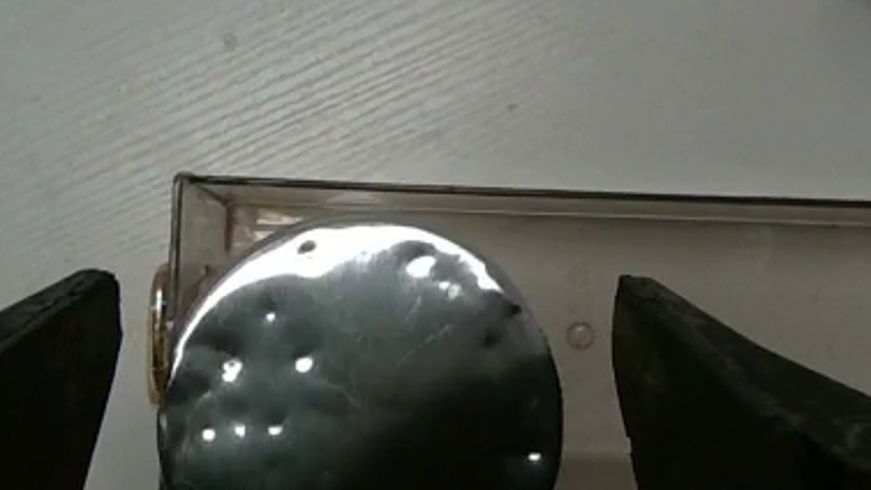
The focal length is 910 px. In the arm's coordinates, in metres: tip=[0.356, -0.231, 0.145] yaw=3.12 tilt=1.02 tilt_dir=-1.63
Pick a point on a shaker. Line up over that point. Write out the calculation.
Shaker: at (359, 421)
Going straight down, the gripper lands at: (361, 295)
Offset right in the image ≈ -0.001 m
Offset up in the image ≈ -0.018 m
Image right, in the arm's axes = (cos(yaw), sin(yaw)) = (cos(3.12), sin(3.12)) = (-1.000, 0.022)
Image up, in the arm's axes = (-sin(yaw), cos(yaw)) = (-0.022, -1.000)
Move = offset right × image right + offset up × image up = -0.001 × (-1.000, 0.022) + (-0.018) × (-0.022, -1.000) = (0.001, 0.018) m
Target = tip + move = (0.356, -0.231) + (0.001, 0.018) = (0.357, -0.213) m
Length of the move = √(0.001² + 0.018²) = 0.018 m
Lined up before the move (within 0.02 m)? 0.018 < 0.02, so yes
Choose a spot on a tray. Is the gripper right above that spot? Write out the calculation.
Tray: at (758, 209)
Going straight down, the gripper lands at: (361, 295)
Offset right in the image ≈ 0.126 m
Offset up in the image ≈ 0.030 m
Image right, in the arm's axes = (cos(yaw), sin(yaw)) = (cos(3.12), sin(3.12)) = (-1.000, 0.022)
Image up, in the arm's axes = (-sin(yaw), cos(yaw)) = (-0.022, -1.000)
Move = offset right × image right + offset up × image up = 0.126 × (-1.000, 0.022) + 0.030 × (-0.022, -1.000) = (-0.127, -0.027) m
Target = tip + move = (0.356, -0.231) + (-0.127, -0.027) = (0.229, -0.258) m
Length of the move = √((-0.127)² + (-0.027)²) = 0.130 m
Lined up (within 0.02 m)? 0.130 ≥ 0.02, so no
